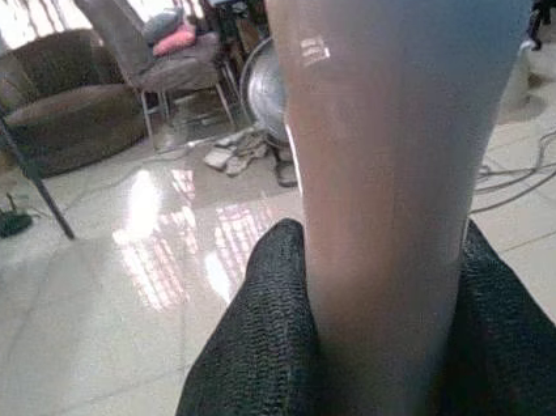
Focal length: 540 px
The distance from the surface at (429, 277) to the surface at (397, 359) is 12 millimeters.
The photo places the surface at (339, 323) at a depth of 65 millimeters.
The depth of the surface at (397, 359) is 66 millimeters.
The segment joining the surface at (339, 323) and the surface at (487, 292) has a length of 21 millimeters.
